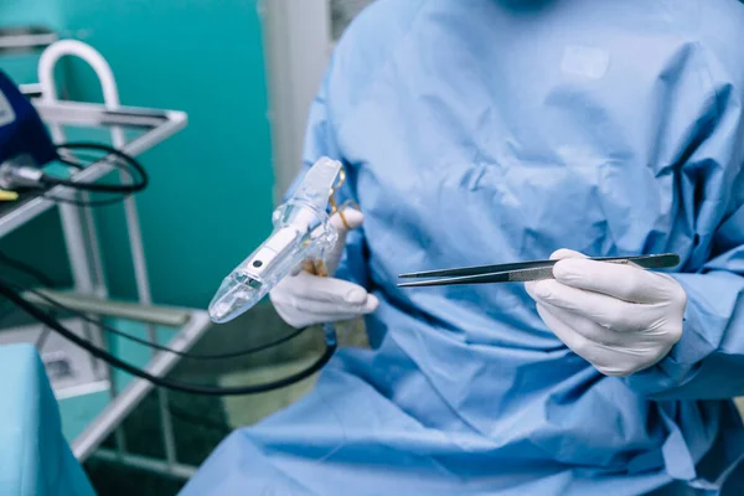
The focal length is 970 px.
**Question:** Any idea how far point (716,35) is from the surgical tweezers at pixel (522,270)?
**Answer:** ~24.3 cm

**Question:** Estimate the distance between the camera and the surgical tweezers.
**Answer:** ~61.0 cm

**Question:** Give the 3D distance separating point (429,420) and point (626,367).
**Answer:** ~17.8 cm

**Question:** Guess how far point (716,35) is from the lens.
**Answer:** ~69.8 cm

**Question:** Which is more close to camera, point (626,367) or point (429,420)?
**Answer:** point (626,367)

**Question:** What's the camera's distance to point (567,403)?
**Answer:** ~73.0 cm

